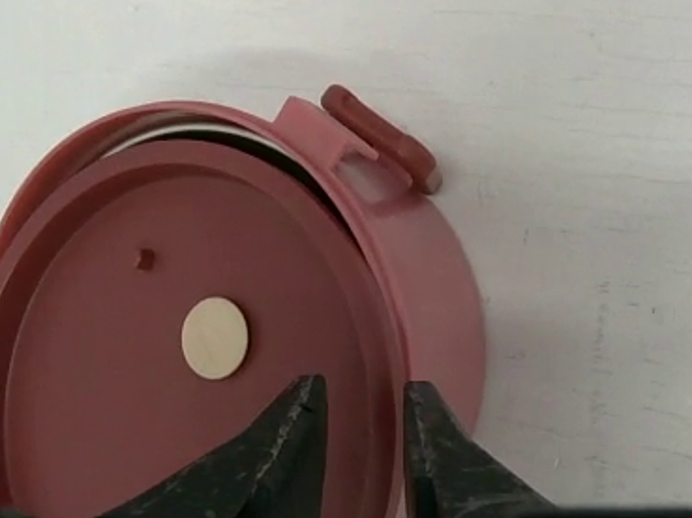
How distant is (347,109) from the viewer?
0.681 ft

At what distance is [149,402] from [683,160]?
162 millimetres

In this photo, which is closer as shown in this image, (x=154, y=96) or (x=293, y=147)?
(x=293, y=147)

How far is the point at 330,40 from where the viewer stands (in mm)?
252

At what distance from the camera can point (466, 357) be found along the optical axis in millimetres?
208

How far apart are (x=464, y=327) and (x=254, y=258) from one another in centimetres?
6.3

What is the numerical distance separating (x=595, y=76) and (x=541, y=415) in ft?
0.332

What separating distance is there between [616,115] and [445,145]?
0.052 m

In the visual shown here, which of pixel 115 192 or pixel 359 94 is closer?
pixel 115 192

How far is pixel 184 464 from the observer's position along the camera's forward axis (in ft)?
0.650

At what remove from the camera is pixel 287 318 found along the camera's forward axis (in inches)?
7.20

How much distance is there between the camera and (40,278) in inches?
8.75

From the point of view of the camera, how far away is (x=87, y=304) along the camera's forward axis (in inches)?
8.43

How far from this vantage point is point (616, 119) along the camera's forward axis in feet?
0.687

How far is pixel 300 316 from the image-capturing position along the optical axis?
0.181 meters

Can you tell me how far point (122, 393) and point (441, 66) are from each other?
137 mm

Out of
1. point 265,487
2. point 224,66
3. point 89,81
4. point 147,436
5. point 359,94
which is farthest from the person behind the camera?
point 89,81

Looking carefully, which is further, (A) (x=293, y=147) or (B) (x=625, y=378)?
(B) (x=625, y=378)

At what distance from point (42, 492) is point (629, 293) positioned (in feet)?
0.600

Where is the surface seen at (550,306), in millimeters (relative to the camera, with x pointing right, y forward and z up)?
(61, 217, -14)

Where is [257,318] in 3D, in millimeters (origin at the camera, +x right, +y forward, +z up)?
(-22, 187, -15)

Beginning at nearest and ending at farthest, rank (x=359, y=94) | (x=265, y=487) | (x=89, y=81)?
(x=265, y=487) → (x=359, y=94) → (x=89, y=81)

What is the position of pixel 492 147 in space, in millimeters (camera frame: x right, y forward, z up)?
(45, 226, 34)
